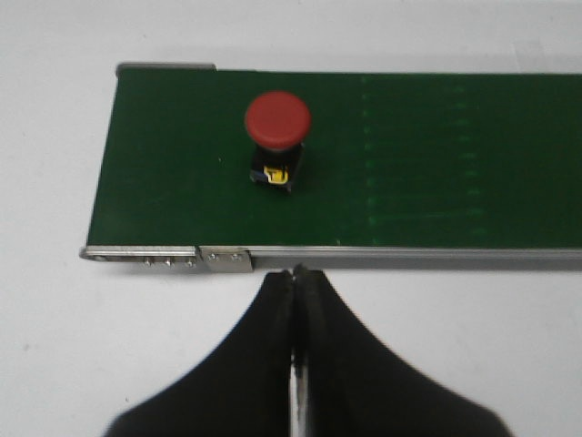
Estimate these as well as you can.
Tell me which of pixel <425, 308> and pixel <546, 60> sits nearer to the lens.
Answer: pixel <425, 308>
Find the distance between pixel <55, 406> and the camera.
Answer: 0.329 m
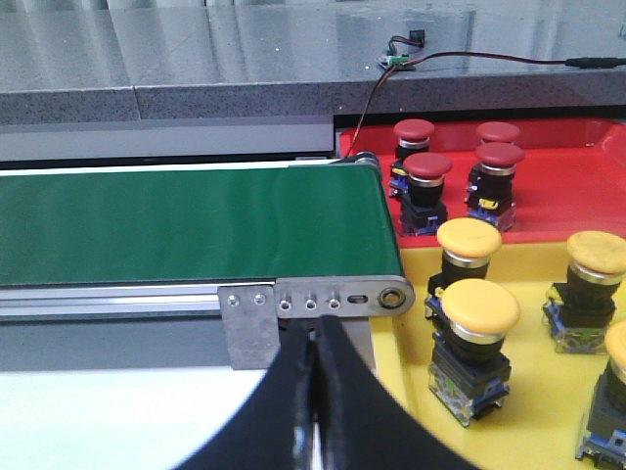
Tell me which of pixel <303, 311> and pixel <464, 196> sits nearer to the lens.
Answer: pixel <303, 311>
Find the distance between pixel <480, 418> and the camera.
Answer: 0.275 m
